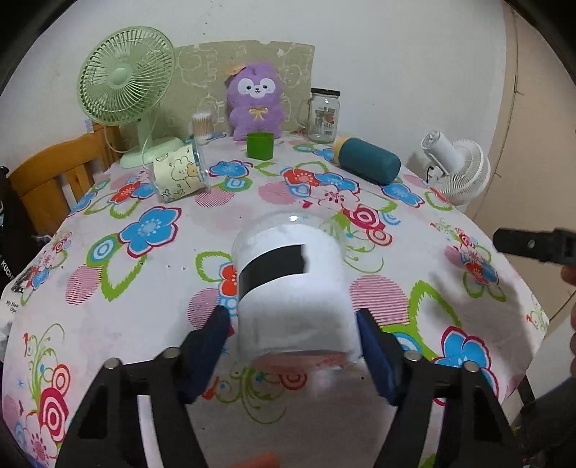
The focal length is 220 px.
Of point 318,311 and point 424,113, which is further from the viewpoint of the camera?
point 424,113

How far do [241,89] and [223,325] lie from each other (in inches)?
21.38

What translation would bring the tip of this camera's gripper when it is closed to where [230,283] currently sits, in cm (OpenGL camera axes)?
(-4.9, 0.8, -4.6)

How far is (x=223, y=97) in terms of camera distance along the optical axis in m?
0.480

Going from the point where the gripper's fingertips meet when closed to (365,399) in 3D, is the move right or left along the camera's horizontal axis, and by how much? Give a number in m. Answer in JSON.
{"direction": "right", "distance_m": 0.048}

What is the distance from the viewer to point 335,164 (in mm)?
392

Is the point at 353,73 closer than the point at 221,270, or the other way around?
the point at 221,270

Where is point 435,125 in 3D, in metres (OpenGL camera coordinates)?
(0.617, 0.531, -0.670)

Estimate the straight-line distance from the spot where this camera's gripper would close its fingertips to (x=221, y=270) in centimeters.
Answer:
8.3

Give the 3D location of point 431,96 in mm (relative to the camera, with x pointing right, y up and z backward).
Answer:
(564, 613, -578)

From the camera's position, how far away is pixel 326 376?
125 mm

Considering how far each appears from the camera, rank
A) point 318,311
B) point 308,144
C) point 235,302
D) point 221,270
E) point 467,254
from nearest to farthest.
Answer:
point 318,311, point 235,302, point 221,270, point 467,254, point 308,144

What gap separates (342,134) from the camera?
619 mm

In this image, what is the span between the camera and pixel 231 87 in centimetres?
42.6

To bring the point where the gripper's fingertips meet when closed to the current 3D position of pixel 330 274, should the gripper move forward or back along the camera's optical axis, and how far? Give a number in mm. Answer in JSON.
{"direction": "back", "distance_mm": 27}

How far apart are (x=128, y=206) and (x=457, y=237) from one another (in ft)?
1.577

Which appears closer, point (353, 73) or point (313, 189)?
point (313, 189)

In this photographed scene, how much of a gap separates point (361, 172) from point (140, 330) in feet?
1.228

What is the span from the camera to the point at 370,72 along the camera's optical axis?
500 millimetres

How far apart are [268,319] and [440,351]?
5.75 inches

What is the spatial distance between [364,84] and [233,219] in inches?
25.56

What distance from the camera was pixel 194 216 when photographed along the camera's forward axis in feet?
0.798

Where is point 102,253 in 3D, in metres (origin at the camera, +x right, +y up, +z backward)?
(-0.216, -0.002, -0.188)

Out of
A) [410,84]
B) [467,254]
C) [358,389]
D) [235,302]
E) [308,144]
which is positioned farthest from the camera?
[410,84]

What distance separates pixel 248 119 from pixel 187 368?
52.9 centimetres

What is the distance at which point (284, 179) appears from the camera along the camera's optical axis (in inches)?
12.74

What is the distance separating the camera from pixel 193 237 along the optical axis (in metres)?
0.216
